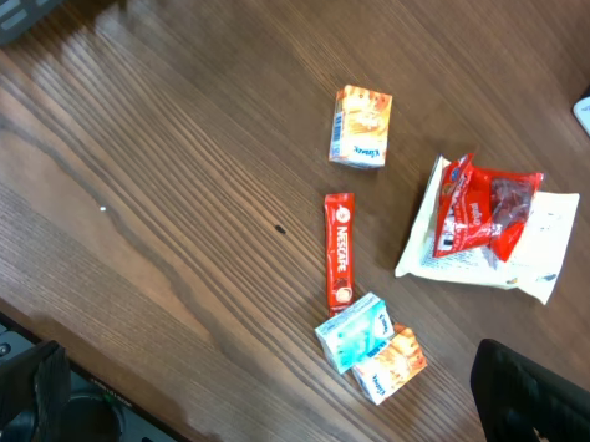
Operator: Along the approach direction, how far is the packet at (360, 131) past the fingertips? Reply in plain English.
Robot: Along where the gripper points, the separation between its tips and the packet at (360, 131) is 326 millimeters.
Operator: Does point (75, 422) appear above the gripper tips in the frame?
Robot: No.
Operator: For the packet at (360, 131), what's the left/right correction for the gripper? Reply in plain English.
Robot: The lateral shift required before the jaws line up with the packet at (360, 131) is 88 millimeters right.
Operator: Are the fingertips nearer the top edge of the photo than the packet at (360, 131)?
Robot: No.
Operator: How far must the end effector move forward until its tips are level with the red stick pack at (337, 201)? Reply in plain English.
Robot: The approach-axis offset between the TCP and the red stick pack at (337, 201) is 310 millimeters.
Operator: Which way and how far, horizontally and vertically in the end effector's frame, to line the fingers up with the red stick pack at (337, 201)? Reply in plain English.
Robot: The alignment correction needed for the red stick pack at (337, 201) in the end effector's frame is 69 millimeters right and 94 millimeters down.
